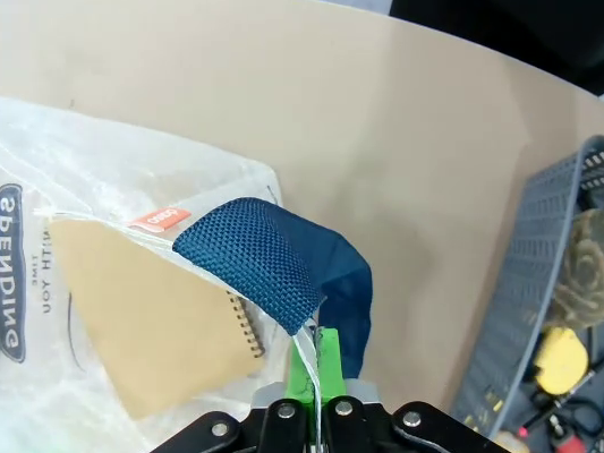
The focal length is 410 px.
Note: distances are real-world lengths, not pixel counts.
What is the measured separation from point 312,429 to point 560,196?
0.239 m

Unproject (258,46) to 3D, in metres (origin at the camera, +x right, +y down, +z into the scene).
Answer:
(-0.042, -0.176, 0.377)

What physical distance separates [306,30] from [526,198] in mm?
260

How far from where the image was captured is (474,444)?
0.080 meters

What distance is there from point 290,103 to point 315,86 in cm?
2.9

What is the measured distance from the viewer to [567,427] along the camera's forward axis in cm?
30.1

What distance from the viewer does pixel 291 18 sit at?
1.225 feet

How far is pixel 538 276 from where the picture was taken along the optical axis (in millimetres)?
250

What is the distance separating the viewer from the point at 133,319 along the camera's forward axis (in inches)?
13.92

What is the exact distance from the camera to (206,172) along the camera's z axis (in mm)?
372

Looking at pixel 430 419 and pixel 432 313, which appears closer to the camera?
pixel 430 419

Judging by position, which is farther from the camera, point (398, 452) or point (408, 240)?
point (408, 240)

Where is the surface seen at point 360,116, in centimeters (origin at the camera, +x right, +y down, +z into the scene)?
(5.4, -10.2, 36.8)

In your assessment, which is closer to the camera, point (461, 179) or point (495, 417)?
point (495, 417)

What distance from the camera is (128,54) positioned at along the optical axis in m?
0.390

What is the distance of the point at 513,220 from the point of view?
0.345 metres

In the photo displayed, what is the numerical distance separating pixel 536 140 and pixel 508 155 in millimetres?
36
